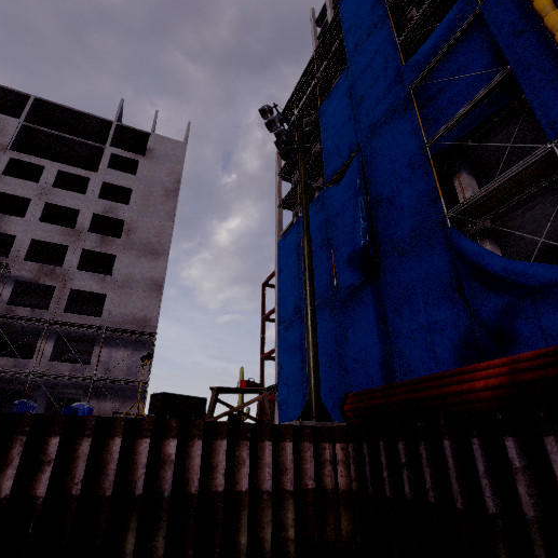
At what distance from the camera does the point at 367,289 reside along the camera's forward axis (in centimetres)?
1780

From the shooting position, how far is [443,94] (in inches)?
634

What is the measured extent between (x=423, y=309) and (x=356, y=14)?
22726 mm

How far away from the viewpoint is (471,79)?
48.5ft

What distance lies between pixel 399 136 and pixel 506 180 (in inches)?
264

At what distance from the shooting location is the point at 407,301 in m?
15.1

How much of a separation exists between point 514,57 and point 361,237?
9.19m

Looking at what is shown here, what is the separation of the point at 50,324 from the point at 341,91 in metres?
28.5

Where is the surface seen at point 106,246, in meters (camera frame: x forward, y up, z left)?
(31.73, 3.07, 16.16)

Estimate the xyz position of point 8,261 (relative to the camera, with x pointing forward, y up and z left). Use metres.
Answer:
(27.71, 1.46, 22.35)

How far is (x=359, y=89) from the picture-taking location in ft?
73.0

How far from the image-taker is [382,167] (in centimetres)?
1849

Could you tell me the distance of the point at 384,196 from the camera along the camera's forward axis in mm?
17880

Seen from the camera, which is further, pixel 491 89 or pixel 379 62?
pixel 379 62

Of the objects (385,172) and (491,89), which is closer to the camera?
(491,89)

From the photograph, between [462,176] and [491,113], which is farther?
[462,176]

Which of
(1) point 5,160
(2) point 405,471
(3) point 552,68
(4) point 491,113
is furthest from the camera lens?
(1) point 5,160

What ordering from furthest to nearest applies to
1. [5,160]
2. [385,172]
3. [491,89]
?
1. [5,160]
2. [385,172]
3. [491,89]

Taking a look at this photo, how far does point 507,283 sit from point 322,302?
1156 cm

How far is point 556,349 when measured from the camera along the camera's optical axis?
462 centimetres

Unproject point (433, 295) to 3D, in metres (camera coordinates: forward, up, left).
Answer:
(13.93, -0.62, -6.11)

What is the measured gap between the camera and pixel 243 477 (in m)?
6.91

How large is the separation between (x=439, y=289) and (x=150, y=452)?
11656mm
